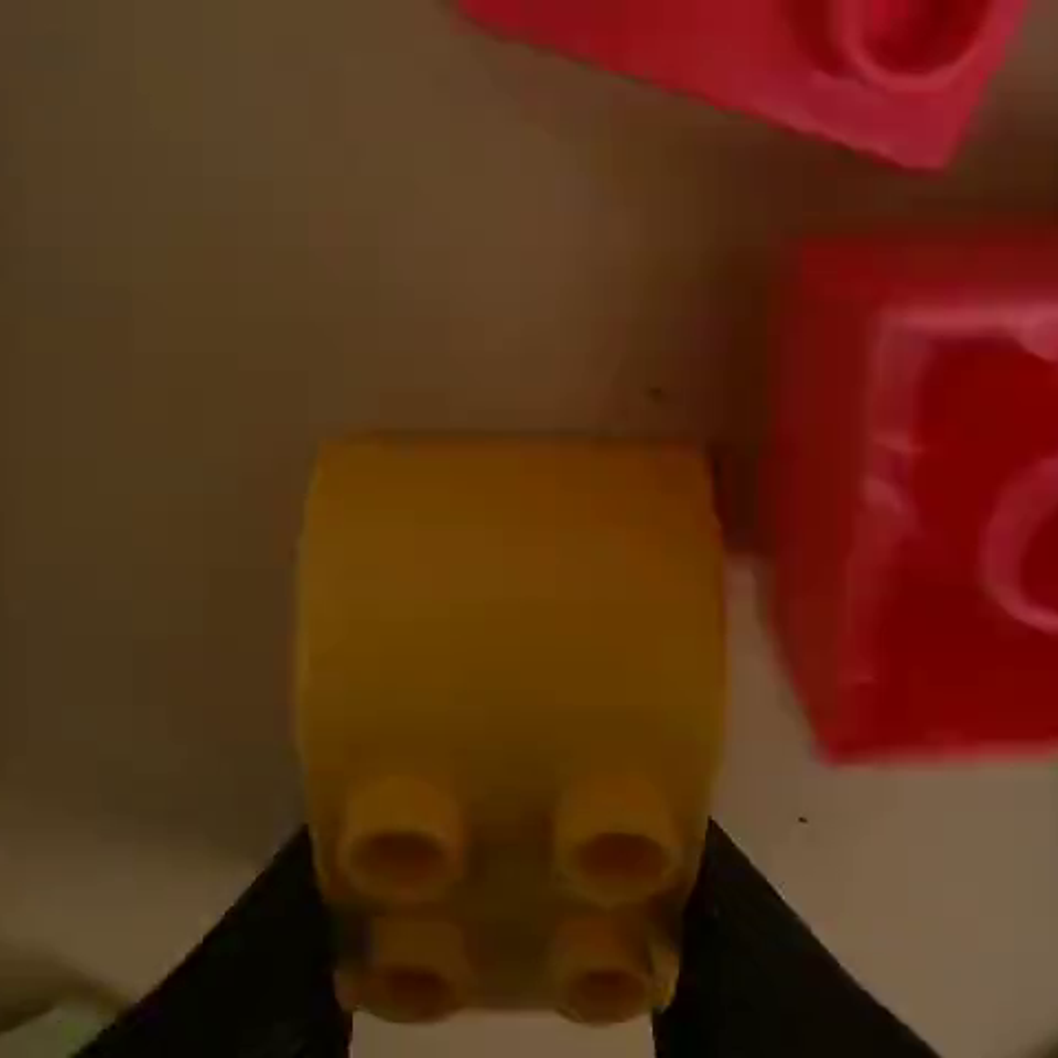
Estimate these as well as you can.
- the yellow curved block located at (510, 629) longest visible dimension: 51 mm
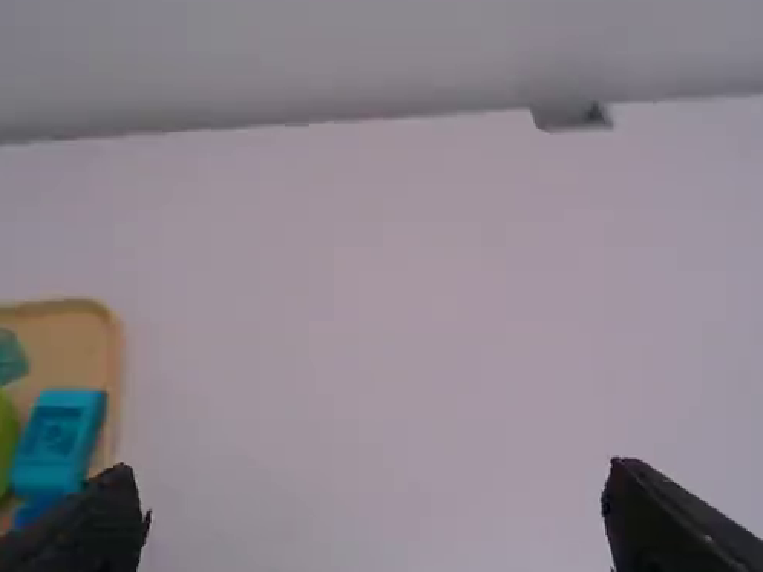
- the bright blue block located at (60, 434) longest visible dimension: 60 mm
